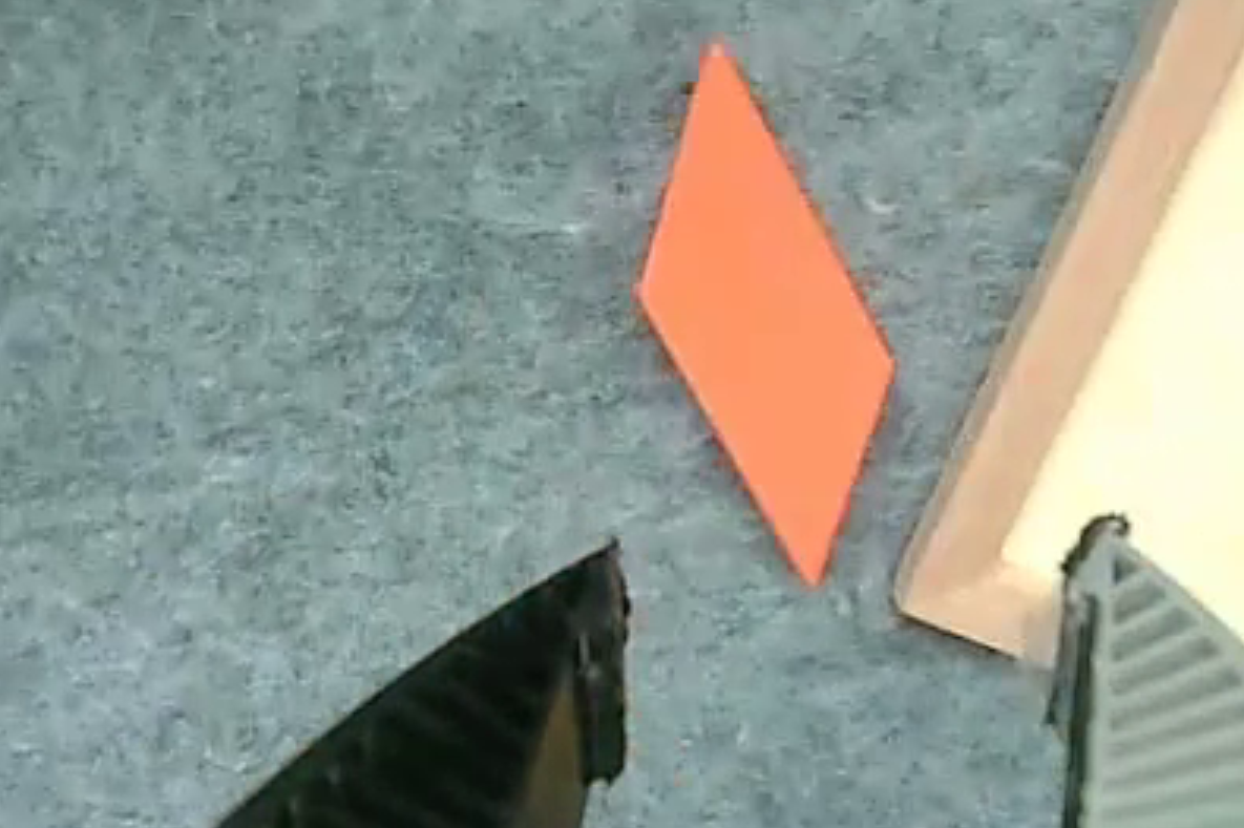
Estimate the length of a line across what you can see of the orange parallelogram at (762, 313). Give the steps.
True size ~ 2.6 cm
Edge pixels: (672, 363), (847, 268)
Apparent size = sqrt((847 - 672)**2 + (363 - 268)**2) = 199 px
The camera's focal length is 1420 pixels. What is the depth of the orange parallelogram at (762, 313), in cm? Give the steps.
Depth = focal length * true size / apparent size = 1420 * 2.6 / 199 = 18.6 cm
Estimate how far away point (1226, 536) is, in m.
0.20
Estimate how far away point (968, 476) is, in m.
0.19
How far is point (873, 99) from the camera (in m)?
0.18
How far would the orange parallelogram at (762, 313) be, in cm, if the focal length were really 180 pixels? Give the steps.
Depth = focal length * true size / apparent size = 180 * 2.6 / 199 = 2.4 cm
